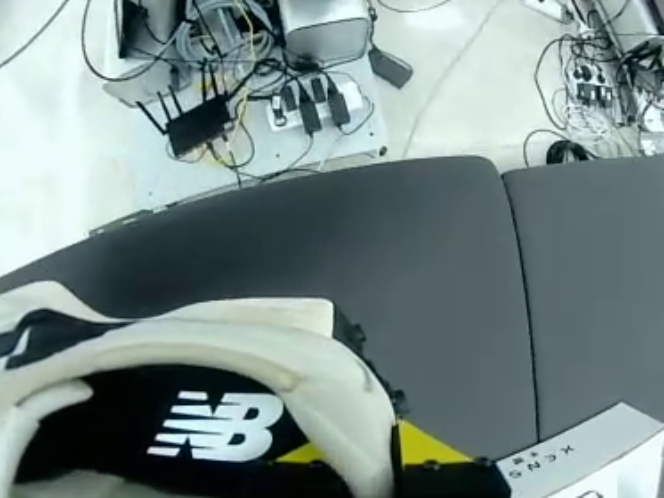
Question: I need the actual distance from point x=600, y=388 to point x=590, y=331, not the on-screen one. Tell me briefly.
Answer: About 9.3 centimeters.

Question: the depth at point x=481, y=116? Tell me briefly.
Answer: 118.6 centimeters.

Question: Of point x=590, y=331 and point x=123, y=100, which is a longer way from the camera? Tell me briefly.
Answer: Point x=123, y=100 is the farther one.

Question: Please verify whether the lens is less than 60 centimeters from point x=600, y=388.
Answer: yes

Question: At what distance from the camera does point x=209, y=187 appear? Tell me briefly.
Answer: About 107.2 centimeters from the camera.

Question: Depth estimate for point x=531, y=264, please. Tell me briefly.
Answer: Somewhere near 40.6 centimeters.

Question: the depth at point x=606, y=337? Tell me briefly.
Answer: 40.3 centimeters from the camera.

